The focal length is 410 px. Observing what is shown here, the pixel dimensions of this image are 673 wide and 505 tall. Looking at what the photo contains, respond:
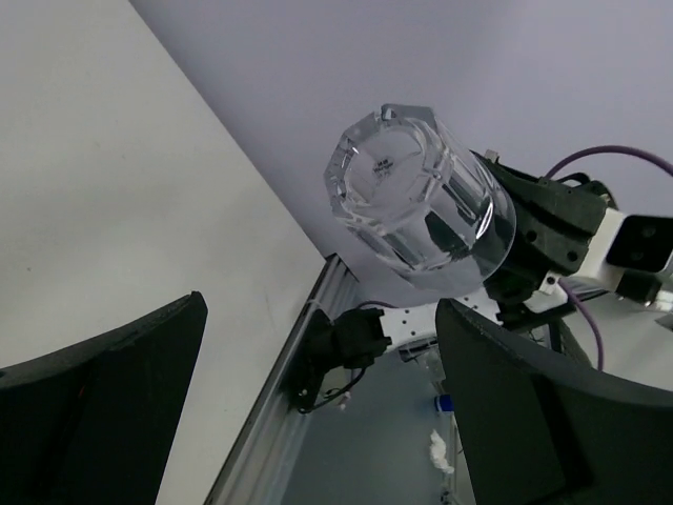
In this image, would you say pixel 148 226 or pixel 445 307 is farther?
pixel 148 226

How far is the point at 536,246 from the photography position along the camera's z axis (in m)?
0.282

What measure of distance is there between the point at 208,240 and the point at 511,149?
1.830 ft

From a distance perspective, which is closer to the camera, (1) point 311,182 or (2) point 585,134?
(2) point 585,134

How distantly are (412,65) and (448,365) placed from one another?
0.690 m

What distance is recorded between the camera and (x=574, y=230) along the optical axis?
11.35 inches

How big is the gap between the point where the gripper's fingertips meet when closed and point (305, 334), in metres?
0.581

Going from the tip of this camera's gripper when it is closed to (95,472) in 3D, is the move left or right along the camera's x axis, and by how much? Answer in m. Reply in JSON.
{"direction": "left", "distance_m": 0.043}

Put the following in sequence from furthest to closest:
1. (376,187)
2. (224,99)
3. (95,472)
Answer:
(224,99) → (376,187) → (95,472)

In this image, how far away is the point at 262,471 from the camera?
54.4 centimetres

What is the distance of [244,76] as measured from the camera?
0.784m

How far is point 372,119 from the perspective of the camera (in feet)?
0.671

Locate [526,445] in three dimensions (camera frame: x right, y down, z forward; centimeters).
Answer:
(3.8, 3.8, 8.1)

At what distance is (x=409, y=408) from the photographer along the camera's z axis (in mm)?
933

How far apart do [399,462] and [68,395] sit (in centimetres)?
84.9

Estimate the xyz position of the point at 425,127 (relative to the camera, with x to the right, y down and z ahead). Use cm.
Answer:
(4.2, -5.9, 19.0)

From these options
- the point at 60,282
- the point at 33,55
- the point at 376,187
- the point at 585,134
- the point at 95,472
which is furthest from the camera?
the point at 585,134

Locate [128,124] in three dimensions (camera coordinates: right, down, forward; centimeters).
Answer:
(-30.5, -19.3, 60.4)

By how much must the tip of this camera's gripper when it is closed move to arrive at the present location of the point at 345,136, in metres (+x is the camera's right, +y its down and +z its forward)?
(0.011, -0.079, 0.062)

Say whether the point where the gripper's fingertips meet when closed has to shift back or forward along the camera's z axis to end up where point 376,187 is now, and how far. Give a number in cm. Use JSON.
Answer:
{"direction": "forward", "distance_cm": 4.8}

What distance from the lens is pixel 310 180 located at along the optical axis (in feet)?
2.823

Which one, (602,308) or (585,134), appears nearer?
(585,134)

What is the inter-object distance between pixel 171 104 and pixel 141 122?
9.4 centimetres

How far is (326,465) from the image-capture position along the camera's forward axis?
0.644m

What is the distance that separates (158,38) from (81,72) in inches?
10.36

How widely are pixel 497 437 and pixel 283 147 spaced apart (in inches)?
31.54

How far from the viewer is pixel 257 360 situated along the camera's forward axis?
62.0 centimetres
